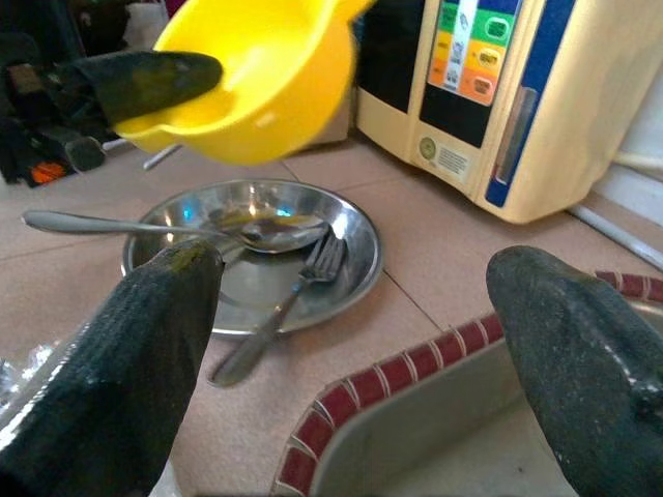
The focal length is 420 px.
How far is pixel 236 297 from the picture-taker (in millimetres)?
270

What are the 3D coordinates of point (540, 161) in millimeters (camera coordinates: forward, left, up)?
(289, -150, 57)

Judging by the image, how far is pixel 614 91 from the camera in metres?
0.283

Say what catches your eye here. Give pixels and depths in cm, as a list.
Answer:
- dirty plate (259, 282): 28.1 cm

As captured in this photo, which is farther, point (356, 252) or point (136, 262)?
point (356, 252)

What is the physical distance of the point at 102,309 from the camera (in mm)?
67

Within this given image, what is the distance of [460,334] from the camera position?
0.848ft

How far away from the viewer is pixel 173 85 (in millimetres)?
207

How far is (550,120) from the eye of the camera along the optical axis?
27.1cm

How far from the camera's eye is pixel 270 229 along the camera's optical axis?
1.039ft

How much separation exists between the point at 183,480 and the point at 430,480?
0.218 meters

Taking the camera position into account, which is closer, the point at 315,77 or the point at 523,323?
the point at 523,323

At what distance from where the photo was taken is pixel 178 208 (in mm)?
299

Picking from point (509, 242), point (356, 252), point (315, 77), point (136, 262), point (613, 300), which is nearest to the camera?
point (613, 300)

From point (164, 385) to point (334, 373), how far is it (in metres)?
0.172

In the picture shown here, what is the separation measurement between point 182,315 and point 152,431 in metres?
0.020

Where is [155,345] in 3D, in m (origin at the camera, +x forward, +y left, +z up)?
(0.065, 0.027, -0.016)

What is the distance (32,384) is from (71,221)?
235mm
